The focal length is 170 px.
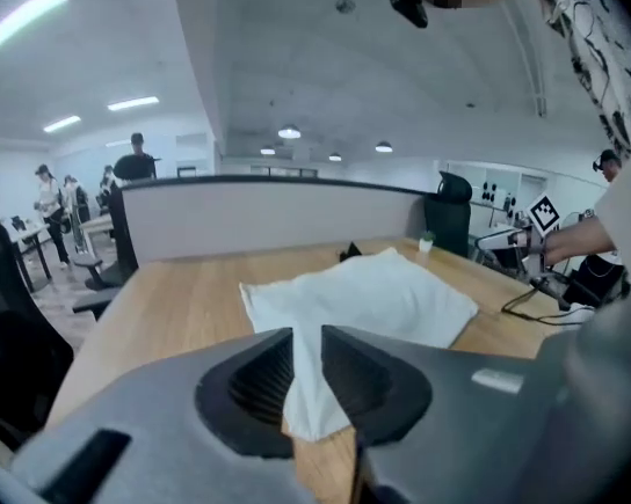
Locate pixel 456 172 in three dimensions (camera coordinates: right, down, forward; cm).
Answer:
(436.0, -239.3, 430.8)

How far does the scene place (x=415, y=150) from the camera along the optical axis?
4.52 meters

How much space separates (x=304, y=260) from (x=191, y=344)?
411 mm

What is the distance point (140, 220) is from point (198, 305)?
1.315 ft

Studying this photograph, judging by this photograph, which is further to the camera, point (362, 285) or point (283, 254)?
point (283, 254)

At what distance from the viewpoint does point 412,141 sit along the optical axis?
177.50 inches

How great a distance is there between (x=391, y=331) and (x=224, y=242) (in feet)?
1.83

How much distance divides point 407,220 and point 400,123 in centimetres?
528.7

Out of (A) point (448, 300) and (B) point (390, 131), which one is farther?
(B) point (390, 131)

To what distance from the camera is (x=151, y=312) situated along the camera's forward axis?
0.25m

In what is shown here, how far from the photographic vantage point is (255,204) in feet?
1.86

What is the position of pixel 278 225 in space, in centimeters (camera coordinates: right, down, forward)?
(-13.4, -9.9, 63.1)

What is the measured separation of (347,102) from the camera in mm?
3530

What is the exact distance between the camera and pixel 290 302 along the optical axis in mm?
306

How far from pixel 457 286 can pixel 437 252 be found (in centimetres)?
32.2

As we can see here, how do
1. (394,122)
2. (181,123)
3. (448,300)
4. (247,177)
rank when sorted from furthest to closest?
(394,122) → (181,123) → (247,177) → (448,300)

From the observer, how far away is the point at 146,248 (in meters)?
0.44

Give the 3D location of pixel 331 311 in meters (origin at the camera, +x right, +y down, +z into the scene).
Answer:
(0.029, 0.108, 0.311)

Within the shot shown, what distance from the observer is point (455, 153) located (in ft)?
12.81

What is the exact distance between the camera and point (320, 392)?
18.0 cm

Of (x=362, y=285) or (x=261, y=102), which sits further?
(x=261, y=102)

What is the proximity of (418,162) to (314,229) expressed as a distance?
5.96m

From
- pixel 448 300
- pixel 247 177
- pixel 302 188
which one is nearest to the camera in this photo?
pixel 448 300
